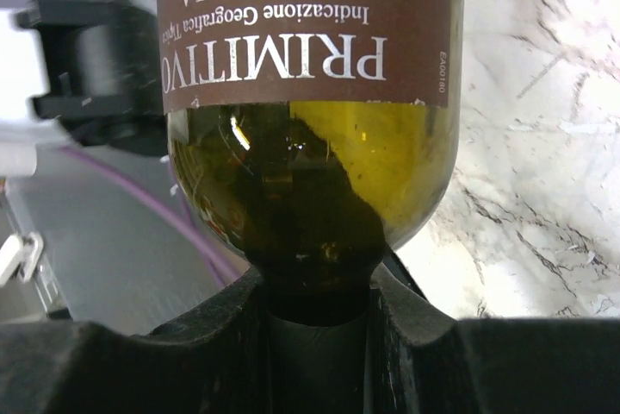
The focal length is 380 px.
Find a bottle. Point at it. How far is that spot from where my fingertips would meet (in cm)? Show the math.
Where the fingertips would meet: at (323, 257), depth ≈ 14.9 cm
Bottle: at (311, 86), depth ≈ 7.7 cm
Ahead = object depth − fingertip depth = 7.7 − 14.9 = -7.2 cm
Right of the fingertips ≈ 0.0 cm
Down from the fingertips ≈ -4.4 cm
Distance = √(ahead² + right² + down²) = √((-7.2)² + 0.0² + (-4.4)²) = 8.4 cm
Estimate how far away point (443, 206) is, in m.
0.248
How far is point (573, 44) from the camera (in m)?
0.201
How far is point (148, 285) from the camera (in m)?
0.442
